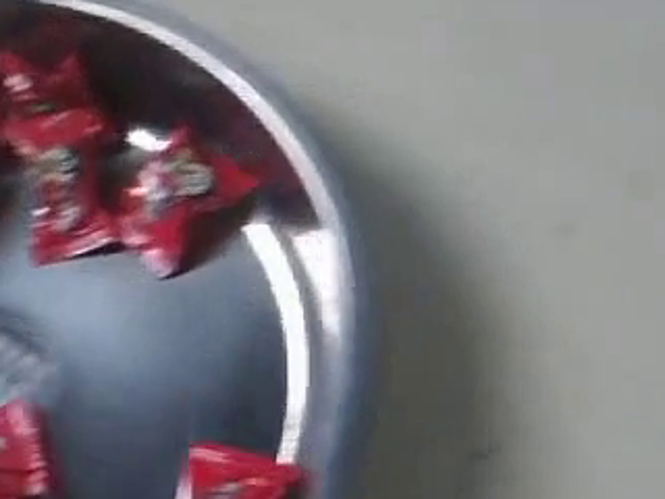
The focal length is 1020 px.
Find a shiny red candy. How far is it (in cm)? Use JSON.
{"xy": [185, 181], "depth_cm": 29.7}
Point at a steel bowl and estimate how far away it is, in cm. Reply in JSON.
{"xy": [246, 352], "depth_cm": 29.2}
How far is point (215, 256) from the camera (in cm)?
30.4
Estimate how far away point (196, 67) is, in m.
0.29
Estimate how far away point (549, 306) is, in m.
0.29
